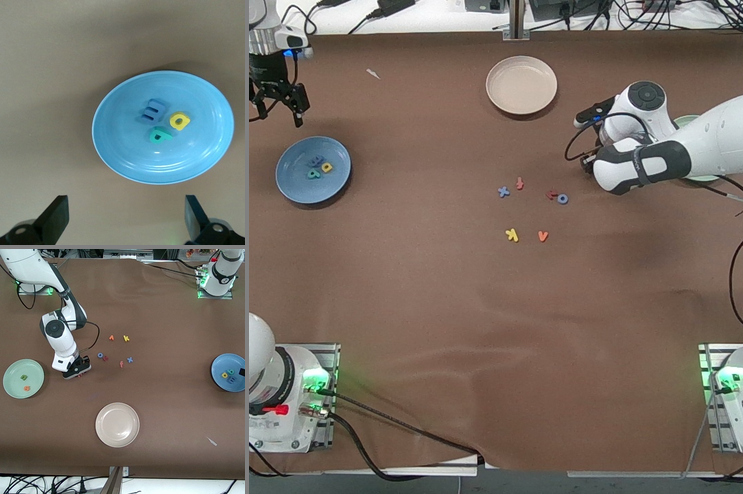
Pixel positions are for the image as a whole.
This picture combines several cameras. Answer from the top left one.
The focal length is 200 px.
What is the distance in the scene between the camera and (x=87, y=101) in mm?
280

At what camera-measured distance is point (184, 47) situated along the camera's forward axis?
23.0cm

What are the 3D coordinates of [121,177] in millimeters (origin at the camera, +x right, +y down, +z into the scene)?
(-1, 100, 360)

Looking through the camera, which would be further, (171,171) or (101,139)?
(171,171)

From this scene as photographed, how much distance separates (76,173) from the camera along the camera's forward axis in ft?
1.19

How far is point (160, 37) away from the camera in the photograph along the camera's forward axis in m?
0.23

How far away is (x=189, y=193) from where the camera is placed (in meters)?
0.37

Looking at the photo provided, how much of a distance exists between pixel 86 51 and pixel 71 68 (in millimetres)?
31

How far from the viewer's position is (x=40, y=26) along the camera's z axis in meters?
0.23

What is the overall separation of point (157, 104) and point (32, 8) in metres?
0.18

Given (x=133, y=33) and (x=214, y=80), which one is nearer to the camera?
(x=133, y=33)

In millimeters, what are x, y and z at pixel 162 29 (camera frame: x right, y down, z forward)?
(46, -106, 222)

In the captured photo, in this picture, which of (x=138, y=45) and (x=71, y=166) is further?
(x=71, y=166)

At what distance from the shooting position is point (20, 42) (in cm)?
24.5

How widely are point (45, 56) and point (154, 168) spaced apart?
22.9cm

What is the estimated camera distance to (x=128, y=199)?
0.39 metres

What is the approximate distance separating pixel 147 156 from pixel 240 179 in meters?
0.18

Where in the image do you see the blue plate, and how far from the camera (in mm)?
(214, 153), 289 mm
